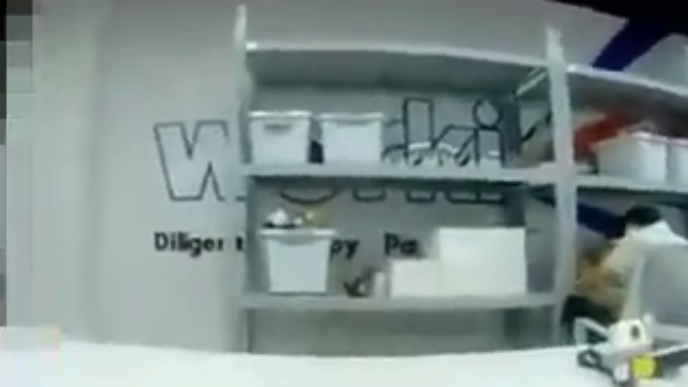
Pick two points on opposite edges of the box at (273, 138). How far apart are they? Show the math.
Actual size: about 26.9 cm
Edges: (249, 138), (310, 138)
Size in the image = 310 - 249 = 61 px
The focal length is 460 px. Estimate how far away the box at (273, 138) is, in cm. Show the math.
Depth = focal length * actual size / size in the image = 460 * 26.9 / 61 = 202.9 cm
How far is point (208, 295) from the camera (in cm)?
255.1
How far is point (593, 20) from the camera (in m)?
2.582
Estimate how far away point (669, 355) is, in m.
0.510
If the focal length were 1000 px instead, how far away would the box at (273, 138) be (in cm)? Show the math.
Depth = focal length * actual size / size in the image = 1000 * 26.9 / 61 = 441.0 cm
